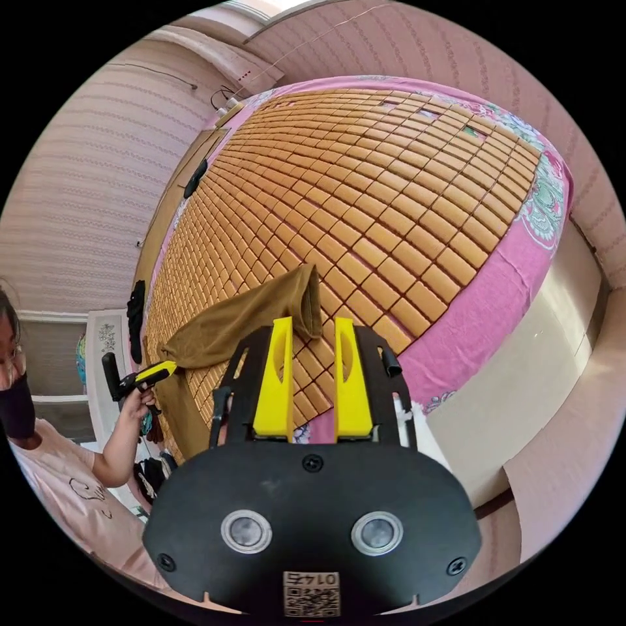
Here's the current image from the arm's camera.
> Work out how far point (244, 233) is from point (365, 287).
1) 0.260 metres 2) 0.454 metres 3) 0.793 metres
1)
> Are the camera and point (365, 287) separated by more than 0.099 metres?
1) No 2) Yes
2)
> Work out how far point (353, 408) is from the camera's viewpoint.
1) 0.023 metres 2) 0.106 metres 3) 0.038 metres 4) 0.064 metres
4)
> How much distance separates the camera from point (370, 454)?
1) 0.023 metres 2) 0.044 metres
2)
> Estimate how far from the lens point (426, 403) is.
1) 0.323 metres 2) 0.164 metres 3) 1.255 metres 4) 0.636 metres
2)
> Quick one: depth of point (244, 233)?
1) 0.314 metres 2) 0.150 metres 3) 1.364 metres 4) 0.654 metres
1)
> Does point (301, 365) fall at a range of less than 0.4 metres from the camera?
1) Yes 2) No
1)
